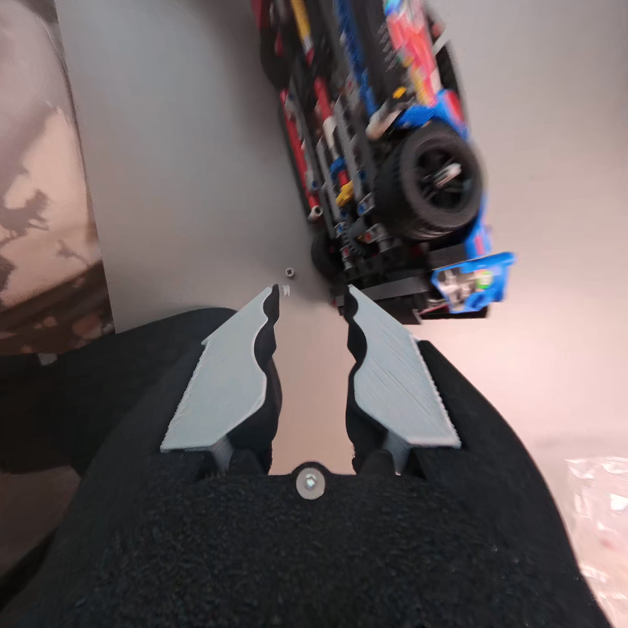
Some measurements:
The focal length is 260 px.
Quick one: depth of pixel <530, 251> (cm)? 23.8 cm
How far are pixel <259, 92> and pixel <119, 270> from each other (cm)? 19.2 cm
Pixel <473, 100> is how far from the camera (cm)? 22.9 cm
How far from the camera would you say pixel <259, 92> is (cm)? 22.2 cm
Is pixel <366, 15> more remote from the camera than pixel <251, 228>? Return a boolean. False
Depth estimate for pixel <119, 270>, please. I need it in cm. 22.5 cm
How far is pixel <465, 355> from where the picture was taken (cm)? 24.1 cm
